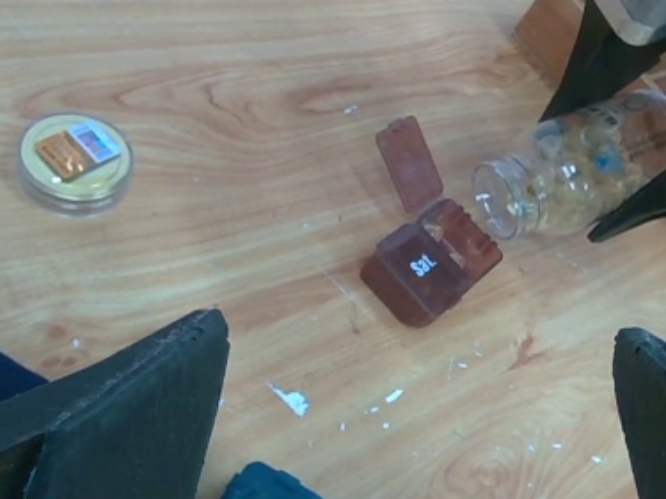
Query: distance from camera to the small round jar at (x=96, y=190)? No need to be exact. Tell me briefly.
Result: The depth of the small round jar at (x=96, y=190) is 252 millimetres.
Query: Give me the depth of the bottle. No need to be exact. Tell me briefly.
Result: The depth of the bottle is 290 millimetres.
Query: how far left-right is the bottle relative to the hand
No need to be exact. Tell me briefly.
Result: In the left-right direction, the bottle is displaced from the claw by 70 millimetres right.
